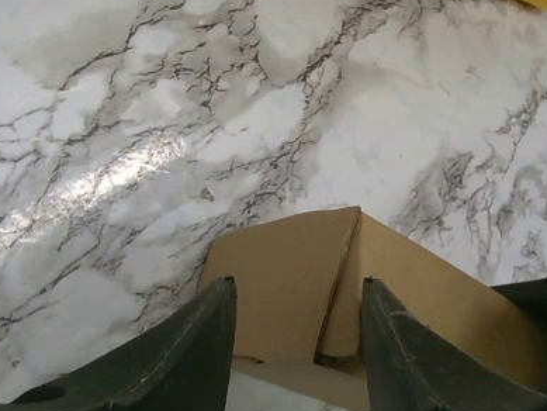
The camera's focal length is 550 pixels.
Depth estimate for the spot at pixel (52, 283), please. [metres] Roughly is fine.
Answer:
0.21 metres
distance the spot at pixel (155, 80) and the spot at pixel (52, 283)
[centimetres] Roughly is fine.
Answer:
10 centimetres
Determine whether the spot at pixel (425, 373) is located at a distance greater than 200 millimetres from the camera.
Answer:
No
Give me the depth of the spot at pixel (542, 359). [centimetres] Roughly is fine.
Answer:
20 centimetres
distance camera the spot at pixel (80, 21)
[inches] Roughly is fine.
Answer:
9 inches
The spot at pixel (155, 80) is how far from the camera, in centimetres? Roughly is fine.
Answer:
25 centimetres
